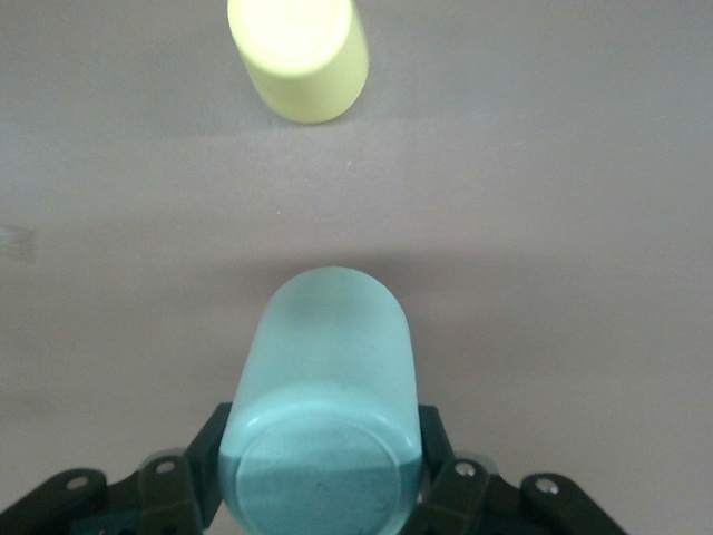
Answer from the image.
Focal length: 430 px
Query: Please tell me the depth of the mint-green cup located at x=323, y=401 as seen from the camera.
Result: 4.3 inches.
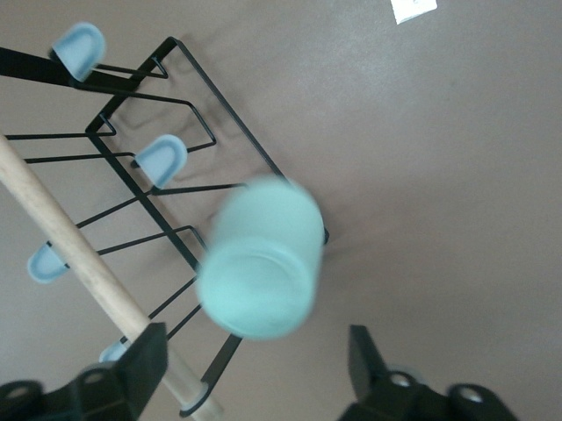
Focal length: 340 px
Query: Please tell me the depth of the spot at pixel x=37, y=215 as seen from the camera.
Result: 6.1 inches.
